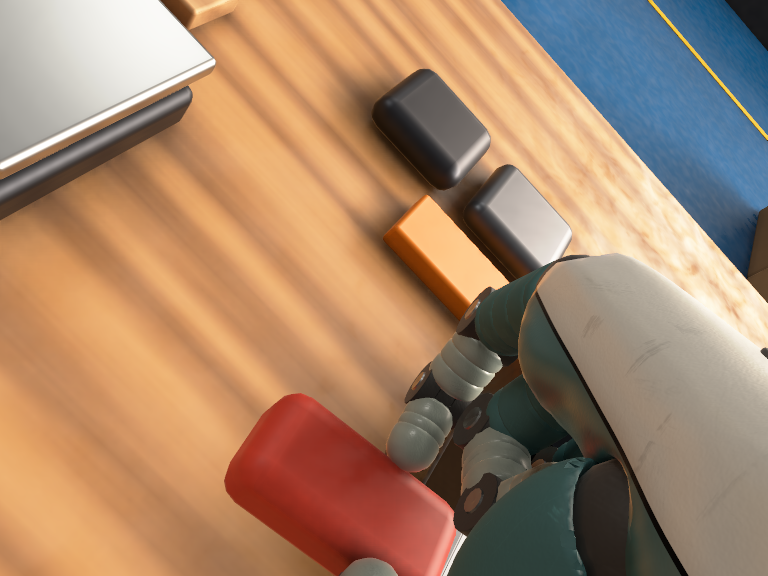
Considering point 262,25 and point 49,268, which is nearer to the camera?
point 49,268

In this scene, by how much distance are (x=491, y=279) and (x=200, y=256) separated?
0.20 metres

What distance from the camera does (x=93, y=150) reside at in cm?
33.8

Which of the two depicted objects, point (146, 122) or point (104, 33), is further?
point (146, 122)

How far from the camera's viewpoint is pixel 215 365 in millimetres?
353

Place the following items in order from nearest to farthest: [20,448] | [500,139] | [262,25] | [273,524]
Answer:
[273,524] < [20,448] < [262,25] < [500,139]

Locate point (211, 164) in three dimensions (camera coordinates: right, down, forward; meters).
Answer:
(-0.101, -0.072, 0.410)

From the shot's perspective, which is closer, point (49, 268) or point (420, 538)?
point (420, 538)

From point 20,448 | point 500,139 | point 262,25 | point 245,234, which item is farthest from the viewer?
point 500,139

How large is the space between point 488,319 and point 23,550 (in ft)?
0.70

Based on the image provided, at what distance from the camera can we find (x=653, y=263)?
66.3cm

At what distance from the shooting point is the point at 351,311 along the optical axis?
0.42 meters

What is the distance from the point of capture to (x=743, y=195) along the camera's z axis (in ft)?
10.03

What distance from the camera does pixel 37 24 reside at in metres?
0.32

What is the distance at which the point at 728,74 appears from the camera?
12.207 feet

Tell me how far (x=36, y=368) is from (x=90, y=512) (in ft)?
0.22

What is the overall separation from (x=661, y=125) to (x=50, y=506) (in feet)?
9.82

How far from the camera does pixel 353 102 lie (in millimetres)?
512

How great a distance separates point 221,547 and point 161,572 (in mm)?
28

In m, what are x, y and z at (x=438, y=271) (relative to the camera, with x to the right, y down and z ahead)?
(0.035, -0.011, 0.456)

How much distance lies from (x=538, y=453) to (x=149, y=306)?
230mm

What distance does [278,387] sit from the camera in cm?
36.8

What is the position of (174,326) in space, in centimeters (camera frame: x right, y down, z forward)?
(-10.5, 1.9, 35.0)
